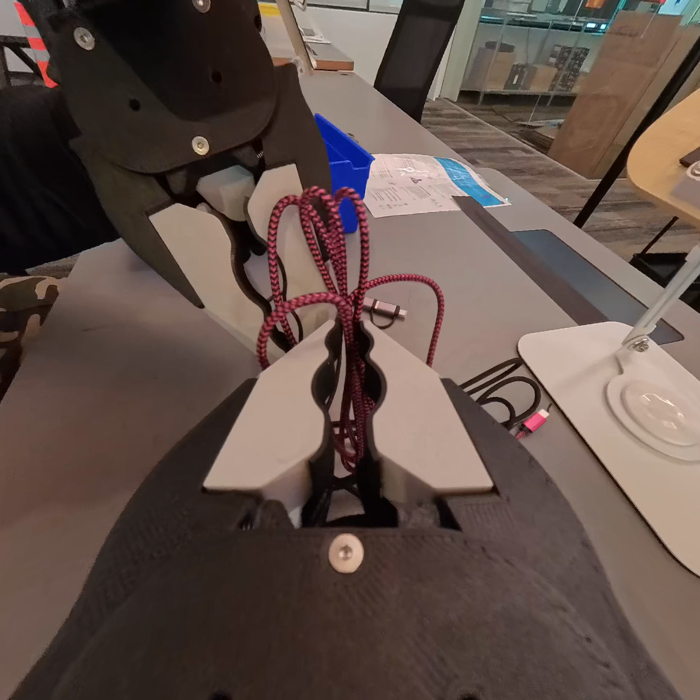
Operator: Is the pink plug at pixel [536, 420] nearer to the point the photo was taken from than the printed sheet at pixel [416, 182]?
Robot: yes
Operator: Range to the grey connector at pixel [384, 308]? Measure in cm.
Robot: roughly 33.5 centimetres
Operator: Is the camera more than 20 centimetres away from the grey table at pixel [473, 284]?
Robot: yes
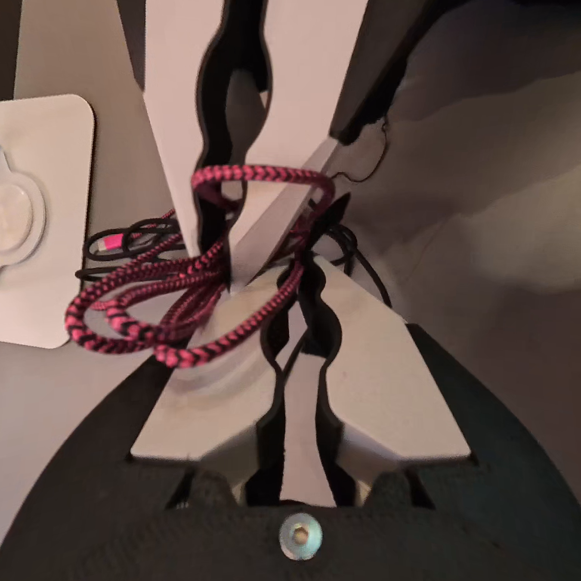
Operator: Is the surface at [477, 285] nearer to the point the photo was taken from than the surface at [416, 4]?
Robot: no
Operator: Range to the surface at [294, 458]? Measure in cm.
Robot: roughly 24.6 centimetres
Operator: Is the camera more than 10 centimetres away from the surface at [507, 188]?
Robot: yes
